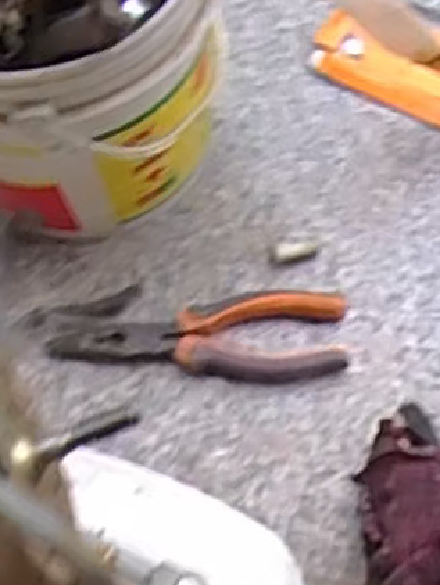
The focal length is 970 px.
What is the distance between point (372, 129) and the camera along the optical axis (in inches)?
25.99

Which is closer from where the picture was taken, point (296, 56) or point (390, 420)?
point (390, 420)

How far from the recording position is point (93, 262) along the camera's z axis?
0.637m

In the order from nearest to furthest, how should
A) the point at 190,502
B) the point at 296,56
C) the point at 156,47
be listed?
1. the point at 156,47
2. the point at 190,502
3. the point at 296,56

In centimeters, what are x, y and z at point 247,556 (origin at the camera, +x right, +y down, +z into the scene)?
(1.4, 13.8, 51.5)

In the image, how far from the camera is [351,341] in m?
0.597

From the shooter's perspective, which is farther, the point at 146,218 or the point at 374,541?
the point at 146,218

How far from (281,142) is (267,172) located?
0.026m

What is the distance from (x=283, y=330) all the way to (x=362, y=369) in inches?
2.11

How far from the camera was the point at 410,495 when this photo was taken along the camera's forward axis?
1.680 feet

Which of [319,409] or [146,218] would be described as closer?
[319,409]

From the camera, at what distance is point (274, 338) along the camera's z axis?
60.3 centimetres

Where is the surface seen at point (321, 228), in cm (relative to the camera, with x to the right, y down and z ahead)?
(6.6, -4.2, 63.1)

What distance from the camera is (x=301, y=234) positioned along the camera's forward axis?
24.67 inches

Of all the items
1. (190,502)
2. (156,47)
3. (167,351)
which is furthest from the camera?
(167,351)

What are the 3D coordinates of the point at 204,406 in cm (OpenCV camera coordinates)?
(-0.9, 6.9, 58.8)

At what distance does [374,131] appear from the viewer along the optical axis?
2.164ft

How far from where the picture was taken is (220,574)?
1.656 feet

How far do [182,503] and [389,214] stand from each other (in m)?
0.235

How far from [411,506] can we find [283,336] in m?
0.138

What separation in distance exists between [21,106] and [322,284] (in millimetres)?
231

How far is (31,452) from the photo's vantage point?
0.867ft

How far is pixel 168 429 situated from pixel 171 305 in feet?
0.262
